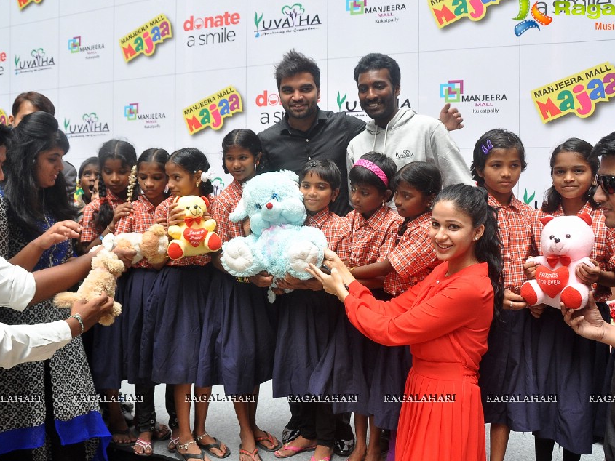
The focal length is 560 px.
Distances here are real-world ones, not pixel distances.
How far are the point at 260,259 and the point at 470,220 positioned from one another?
96cm

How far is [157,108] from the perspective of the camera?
5090mm

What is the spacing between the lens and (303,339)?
2.67 metres

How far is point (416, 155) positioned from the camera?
2.96m

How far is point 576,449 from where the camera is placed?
7.12ft

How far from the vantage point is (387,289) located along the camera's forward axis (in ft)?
8.11

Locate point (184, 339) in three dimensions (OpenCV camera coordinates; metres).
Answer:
(-0.61, 0.54, 2.79)

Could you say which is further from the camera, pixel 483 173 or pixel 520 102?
pixel 520 102

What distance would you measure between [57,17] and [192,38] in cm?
176

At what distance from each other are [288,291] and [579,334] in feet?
4.10

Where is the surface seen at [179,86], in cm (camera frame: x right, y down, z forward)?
(-113, -128, 497)

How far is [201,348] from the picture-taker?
9.11 feet

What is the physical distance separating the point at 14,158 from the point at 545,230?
2191mm

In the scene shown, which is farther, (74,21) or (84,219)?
(74,21)

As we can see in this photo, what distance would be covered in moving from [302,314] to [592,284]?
1.27m

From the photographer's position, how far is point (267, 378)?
281 centimetres

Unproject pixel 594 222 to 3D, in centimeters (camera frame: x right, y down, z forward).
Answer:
(115, -3, 221)

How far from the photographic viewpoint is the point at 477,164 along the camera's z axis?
2481 mm

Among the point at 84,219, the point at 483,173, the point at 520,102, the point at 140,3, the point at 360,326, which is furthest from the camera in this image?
the point at 140,3

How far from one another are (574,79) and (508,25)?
1.87 feet

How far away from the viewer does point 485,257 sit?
2059mm

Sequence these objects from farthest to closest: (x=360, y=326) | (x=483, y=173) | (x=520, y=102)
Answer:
(x=520, y=102) > (x=483, y=173) > (x=360, y=326)

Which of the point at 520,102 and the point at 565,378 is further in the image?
the point at 520,102
